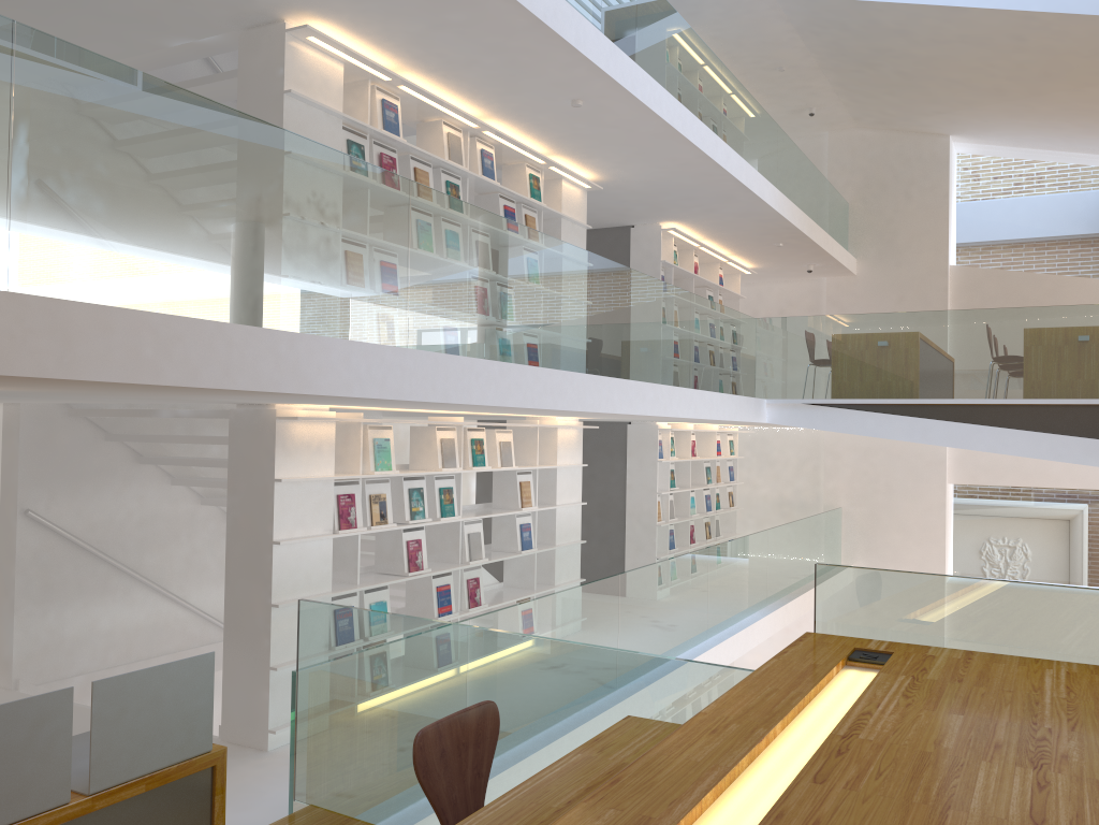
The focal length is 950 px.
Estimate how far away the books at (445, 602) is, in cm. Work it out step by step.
Opposite edges: (443, 584), (445, 615)
True span ~ 21.0 cm
Apparent span = sqrt((445 - 443)**2 + (615 - 584)**2) = 31 px
Depth = focal length * true span / apparent span = 950 * 21.0 / 31 = 643.5 cm
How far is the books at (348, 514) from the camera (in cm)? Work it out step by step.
Opposite edges: (345, 493), (348, 530)
True span ~ 21.3 cm
Apparent span = sqrt((348 - 345)**2 + (530 - 493)**2) = 37 px
Depth = focal length * true span / apparent span = 950 * 21.3 / 37 = 546.9 cm
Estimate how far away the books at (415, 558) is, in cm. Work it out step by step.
Opposite edges: (414, 539), (416, 572)
True span ~ 21.2 cm
Apparent span = sqrt((416 - 414)**2 + (572 - 539)**2) = 33 px
Depth = focal length * true span / apparent span = 950 * 21.2 / 33 = 610.3 cm
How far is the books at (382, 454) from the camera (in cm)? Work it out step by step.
Opposite edges: (381, 437), (383, 471)
True span ~ 20.7 cm
Apparent span = sqrt((383 - 381)**2 + (471 - 437)**2) = 34 px
Depth = focal length * true span / apparent span = 950 * 20.7 / 34 = 578.4 cm
